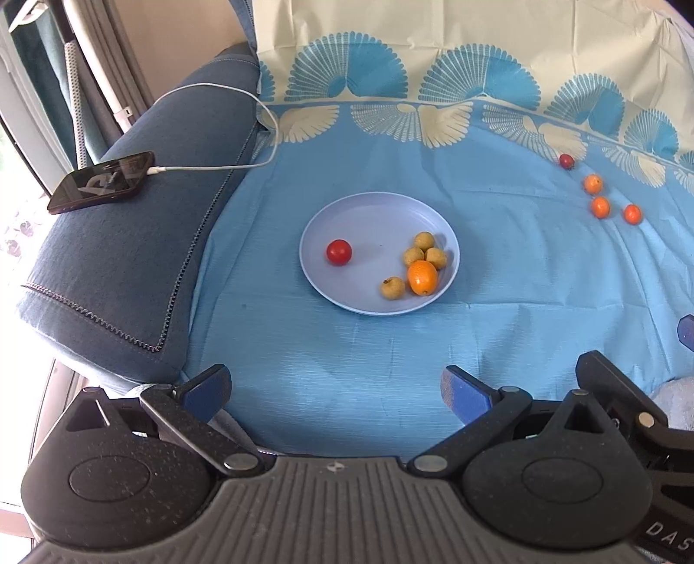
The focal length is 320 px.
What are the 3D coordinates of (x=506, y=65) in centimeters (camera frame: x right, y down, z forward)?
(35.1, -46.9, 48.1)

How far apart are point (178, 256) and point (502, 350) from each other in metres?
0.387

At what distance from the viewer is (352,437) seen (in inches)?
11.25

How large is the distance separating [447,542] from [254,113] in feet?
2.193

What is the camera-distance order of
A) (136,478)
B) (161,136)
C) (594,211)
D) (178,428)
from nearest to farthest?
(136,478), (178,428), (161,136), (594,211)

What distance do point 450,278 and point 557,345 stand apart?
0.503ft

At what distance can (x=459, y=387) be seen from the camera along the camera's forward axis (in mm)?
121

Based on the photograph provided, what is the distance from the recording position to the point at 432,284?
340 millimetres

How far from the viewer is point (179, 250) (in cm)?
36.0

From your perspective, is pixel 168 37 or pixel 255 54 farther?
pixel 168 37

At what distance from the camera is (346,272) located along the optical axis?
0.382 m

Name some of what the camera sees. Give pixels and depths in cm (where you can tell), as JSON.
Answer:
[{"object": "orange kumquat", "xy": [422, 278], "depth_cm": 34.1}, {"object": "phone", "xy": [102, 182], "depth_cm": 28.7}, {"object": "pale blue plate", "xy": [347, 217], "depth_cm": 42.2}, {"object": "white charging cable", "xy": [217, 167]}, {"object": "red tomato", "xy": [338, 252], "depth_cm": 37.5}]

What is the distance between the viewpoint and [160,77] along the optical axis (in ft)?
2.371

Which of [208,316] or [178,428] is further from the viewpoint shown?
[208,316]

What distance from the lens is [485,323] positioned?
328mm

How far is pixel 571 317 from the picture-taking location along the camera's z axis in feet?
1.042

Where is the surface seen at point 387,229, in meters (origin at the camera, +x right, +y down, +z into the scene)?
(0.064, -0.079, 0.411)

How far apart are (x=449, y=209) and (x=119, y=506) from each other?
1.530 feet
